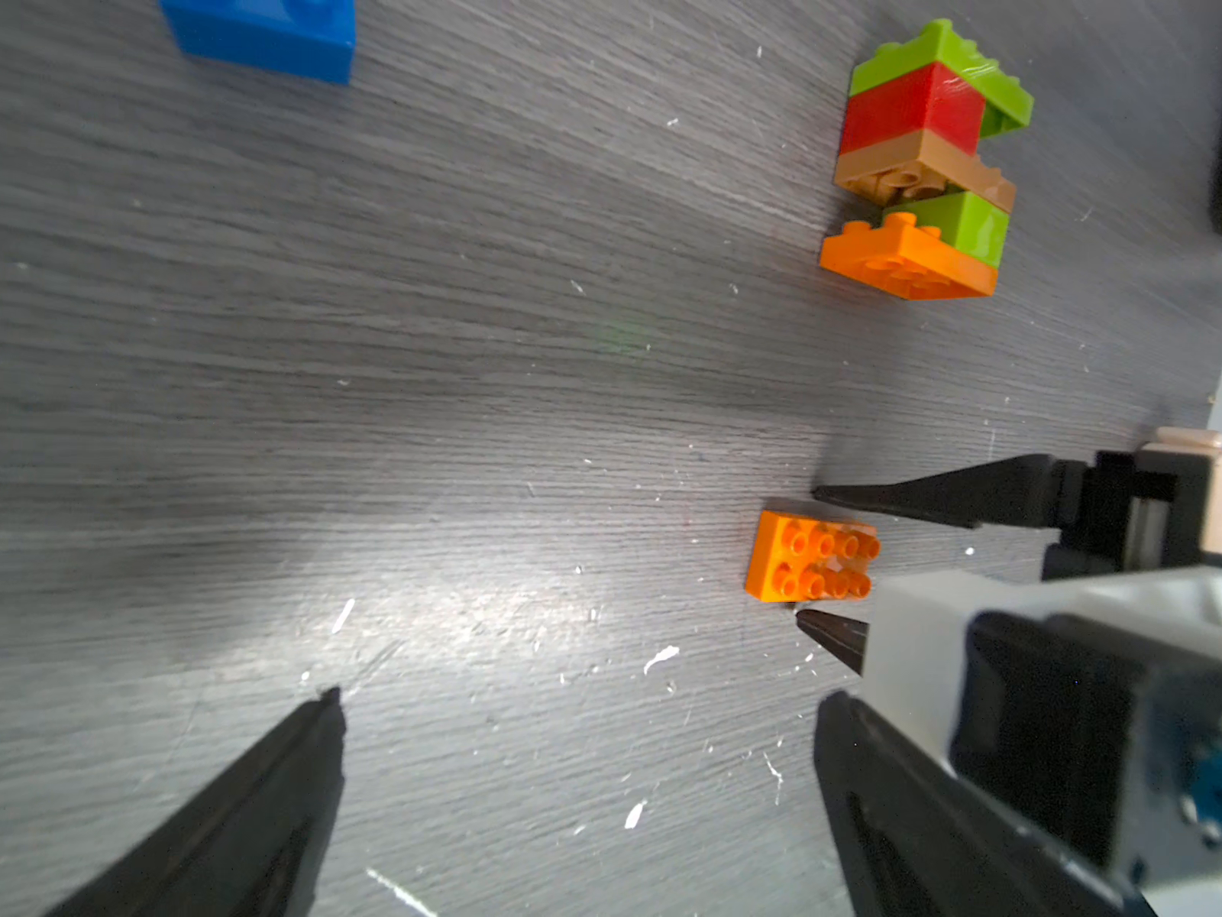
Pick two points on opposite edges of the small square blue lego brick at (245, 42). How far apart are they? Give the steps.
Actual span ≈ 3.4 cm
Edges: (177, 42), (355, 42)
Span in pixels = 355 - 177 = 178 px
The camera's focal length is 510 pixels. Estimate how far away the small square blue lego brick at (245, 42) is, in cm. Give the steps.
Distance from the camera = focal length × actual span / span in pixels = 510 × 3.4 / 178 = 9.7 cm
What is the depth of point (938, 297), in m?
0.209
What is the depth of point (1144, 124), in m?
0.306
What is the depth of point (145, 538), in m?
0.111
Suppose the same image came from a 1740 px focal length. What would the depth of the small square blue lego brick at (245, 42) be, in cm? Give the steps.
Distance from the camera = focal length × actual span / span in pixels = 1740 × 3.4 / 178 = 33.2 cm
